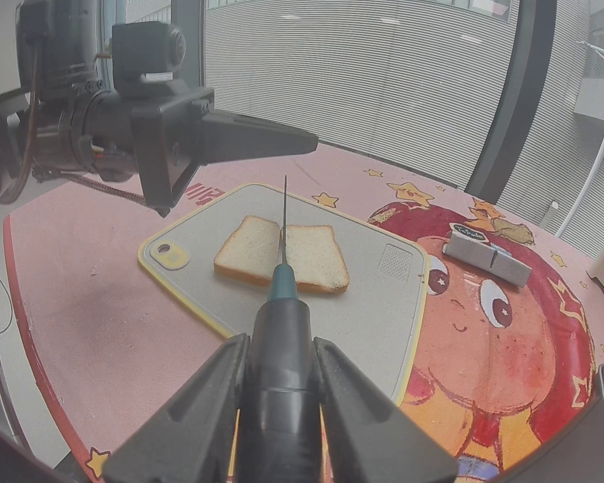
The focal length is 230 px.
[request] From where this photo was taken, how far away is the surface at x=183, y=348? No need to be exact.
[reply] 14 cm
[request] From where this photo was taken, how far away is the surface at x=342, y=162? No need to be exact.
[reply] 44 cm
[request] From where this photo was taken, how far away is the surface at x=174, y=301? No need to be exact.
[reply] 17 cm
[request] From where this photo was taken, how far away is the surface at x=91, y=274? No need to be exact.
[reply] 17 cm
